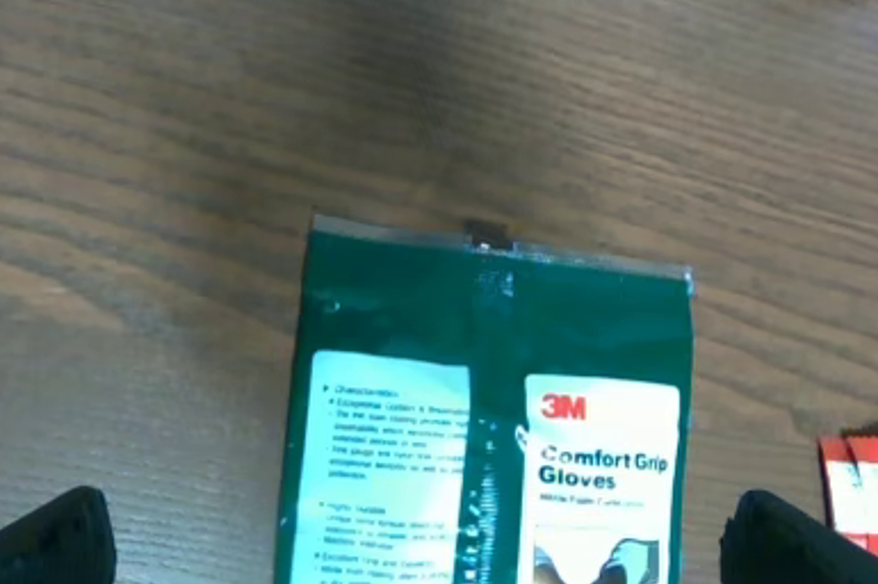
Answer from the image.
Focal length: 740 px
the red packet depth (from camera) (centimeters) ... 27.3
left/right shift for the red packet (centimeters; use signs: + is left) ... -16.9
